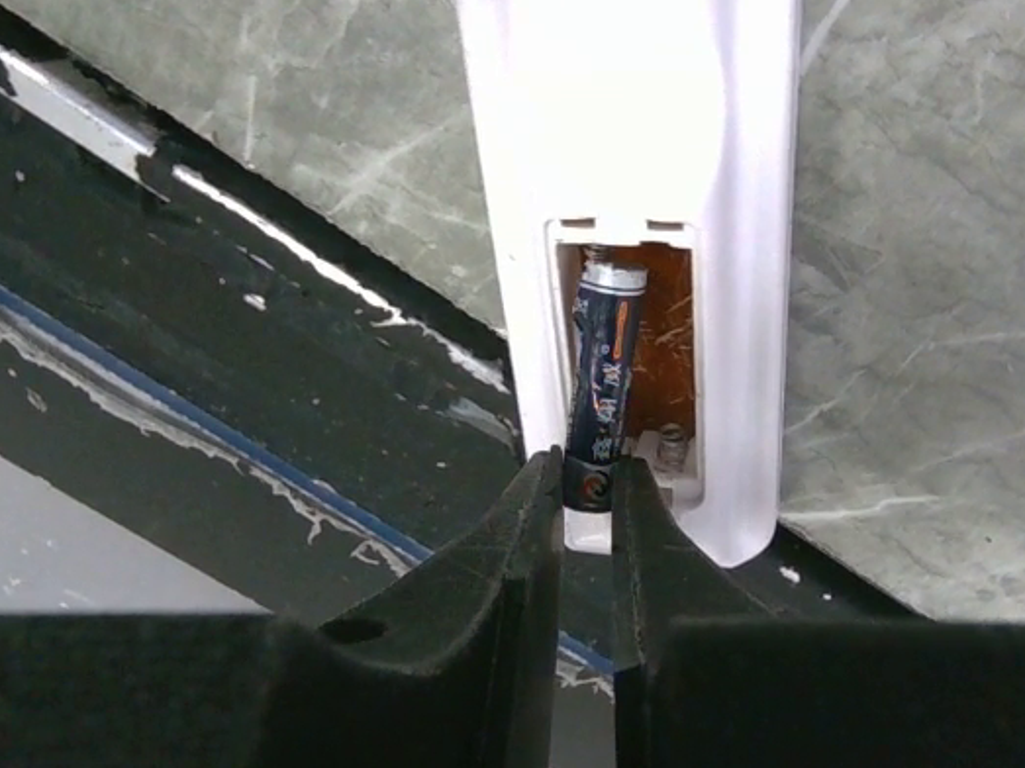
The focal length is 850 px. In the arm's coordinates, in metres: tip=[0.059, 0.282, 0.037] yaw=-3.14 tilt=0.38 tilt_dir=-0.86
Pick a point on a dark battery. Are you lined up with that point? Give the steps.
Dark battery: at (616, 281)
Going straight down, the gripper lands at: (629, 384)
Offset right in the picture ≈ 0.004 m
Offset up in the picture ≈ 0.036 m
Picture right, in the arm's axes = (cos(yaw), sin(yaw)) = (cos(-3.14), sin(-3.14)) = (-1.000, -0.002)
Picture up, in the arm's axes = (-sin(yaw), cos(yaw)) = (0.002, -1.000)
Move = offset right × picture right + offset up × picture up = 0.004 × (-1.000, -0.002) + 0.036 × (0.002, -1.000) = (-0.004, -0.036) m
Goal = tip + move = (0.059, 0.282) + (-0.004, -0.036) = (0.055, 0.246) m
Distance to move = √((-0.004)² + (-0.036)²) = 0.036 m
Lined up (within 0.02 m)? 0.036 ≥ 0.02, so no
